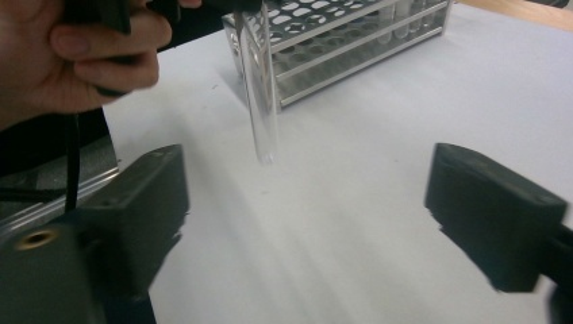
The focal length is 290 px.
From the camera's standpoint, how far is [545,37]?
0.33 m

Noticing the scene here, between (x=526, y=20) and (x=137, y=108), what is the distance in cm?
48.9

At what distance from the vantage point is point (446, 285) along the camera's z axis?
17.6cm

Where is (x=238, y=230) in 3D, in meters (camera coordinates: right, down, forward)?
(-0.036, 0.052, 0.222)

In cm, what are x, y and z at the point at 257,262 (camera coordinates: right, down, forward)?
(-2.0, 7.0, 20.3)

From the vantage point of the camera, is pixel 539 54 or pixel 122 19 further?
pixel 539 54

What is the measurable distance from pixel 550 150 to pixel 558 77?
0.11 metres

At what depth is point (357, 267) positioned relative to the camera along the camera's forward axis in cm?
19.1

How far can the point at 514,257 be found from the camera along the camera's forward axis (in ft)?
0.23

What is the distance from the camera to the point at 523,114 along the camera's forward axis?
0.26m

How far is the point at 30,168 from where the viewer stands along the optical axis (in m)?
1.24

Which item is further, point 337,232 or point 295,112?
point 295,112

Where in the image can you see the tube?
(261, 101)

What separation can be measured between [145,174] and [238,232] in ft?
0.50

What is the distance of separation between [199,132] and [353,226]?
185mm

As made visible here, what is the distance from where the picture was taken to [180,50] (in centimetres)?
43.9

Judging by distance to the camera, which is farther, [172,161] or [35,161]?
[35,161]

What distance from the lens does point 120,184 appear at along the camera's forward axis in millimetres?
71
